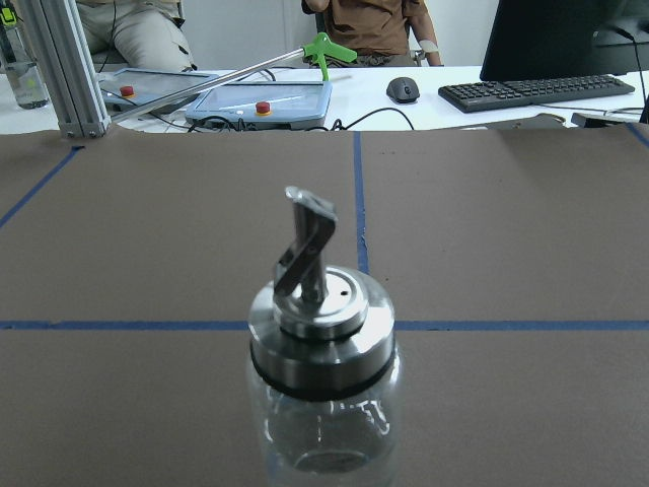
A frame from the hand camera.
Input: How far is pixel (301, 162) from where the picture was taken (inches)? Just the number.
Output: 24.6
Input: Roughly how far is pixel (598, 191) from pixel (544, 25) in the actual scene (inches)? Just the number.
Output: 12.8
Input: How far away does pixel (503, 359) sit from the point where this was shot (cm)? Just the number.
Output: 35.3
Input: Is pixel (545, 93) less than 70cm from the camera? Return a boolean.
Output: false
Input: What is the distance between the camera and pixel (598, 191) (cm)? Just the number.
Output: 55.1
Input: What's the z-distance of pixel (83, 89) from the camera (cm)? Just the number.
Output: 64.9
